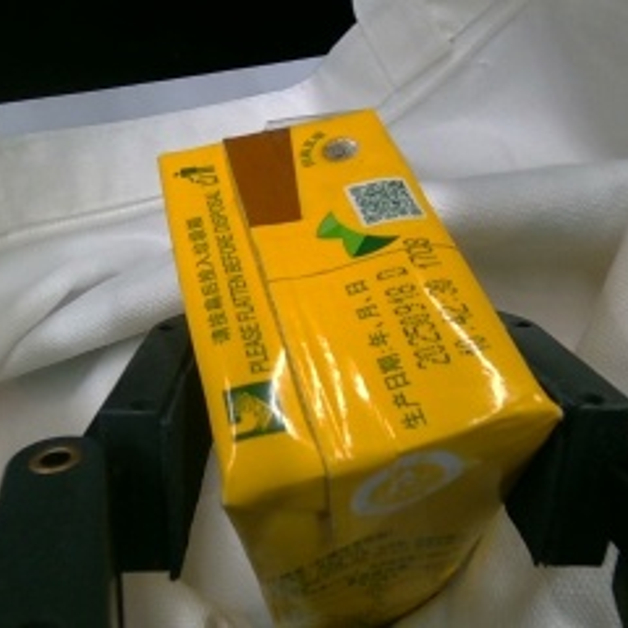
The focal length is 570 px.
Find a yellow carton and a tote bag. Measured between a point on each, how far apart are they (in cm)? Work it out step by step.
Yellow carton: pixel (385, 414), depth ≈ 6.2 cm
Tote bag: pixel (3, 268), depth ≈ 15.5 cm
Gap across the image ≈ 9.2 cm
Depth gap = 15.5 - 6.2 = 9.3 cm
Total distance = √(gap across the image² + depth gap²) = √(9.2² + 9.3²) = 13.1 cm
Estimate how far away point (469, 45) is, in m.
0.185
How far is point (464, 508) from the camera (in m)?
0.077
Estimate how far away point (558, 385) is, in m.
0.072
